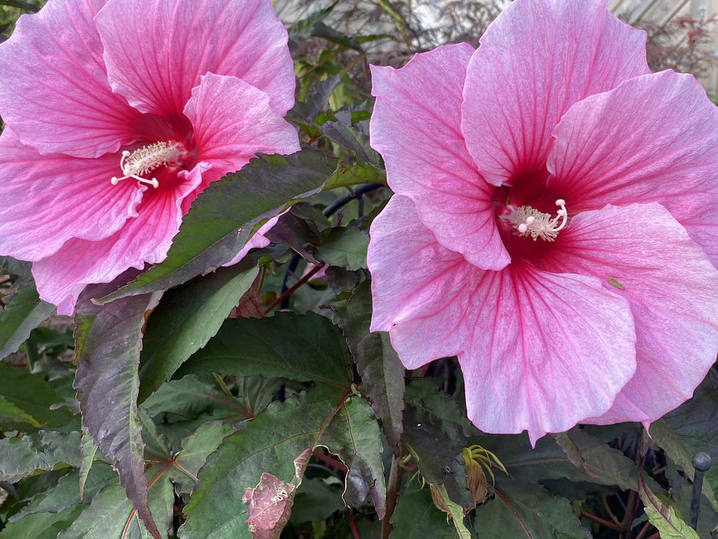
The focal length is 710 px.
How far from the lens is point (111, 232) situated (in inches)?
22.1

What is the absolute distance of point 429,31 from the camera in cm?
279

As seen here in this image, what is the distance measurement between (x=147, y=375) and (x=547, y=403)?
10.6 inches

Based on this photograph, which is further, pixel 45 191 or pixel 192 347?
pixel 45 191

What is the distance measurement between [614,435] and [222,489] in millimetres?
379

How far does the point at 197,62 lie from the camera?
0.56 metres

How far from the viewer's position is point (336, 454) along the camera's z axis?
0.52 meters

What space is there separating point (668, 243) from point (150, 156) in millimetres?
419

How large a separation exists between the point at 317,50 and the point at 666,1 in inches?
105

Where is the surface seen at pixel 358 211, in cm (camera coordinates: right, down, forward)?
(0, -7, 82)

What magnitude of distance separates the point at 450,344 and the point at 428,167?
11 centimetres

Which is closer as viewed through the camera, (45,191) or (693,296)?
(693,296)

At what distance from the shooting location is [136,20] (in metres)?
0.54

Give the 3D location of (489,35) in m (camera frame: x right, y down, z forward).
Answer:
(0.09, -0.15, 0.45)

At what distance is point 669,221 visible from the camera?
442mm

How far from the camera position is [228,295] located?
0.51 metres

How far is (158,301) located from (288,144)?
14 centimetres

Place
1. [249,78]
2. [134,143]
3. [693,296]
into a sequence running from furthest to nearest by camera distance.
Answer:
[134,143]
[249,78]
[693,296]

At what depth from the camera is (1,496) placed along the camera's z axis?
1.49 metres

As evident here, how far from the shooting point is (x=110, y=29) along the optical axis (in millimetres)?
540

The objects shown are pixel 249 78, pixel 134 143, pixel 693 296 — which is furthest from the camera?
pixel 134 143

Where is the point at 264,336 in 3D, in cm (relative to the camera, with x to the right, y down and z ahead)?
(-8, 5, 60)

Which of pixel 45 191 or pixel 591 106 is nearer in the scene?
pixel 591 106
